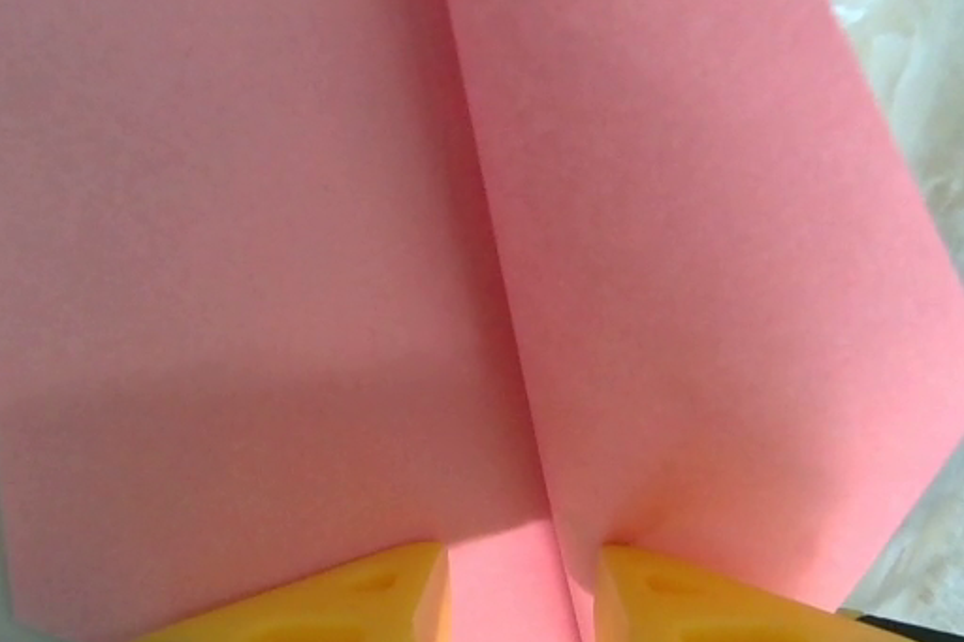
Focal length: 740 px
Which direction, left or right, aligns the end effector with the paper near (253, 349)? -> left
Camera-to-paper near (253, 349) range? -> 0.07 m
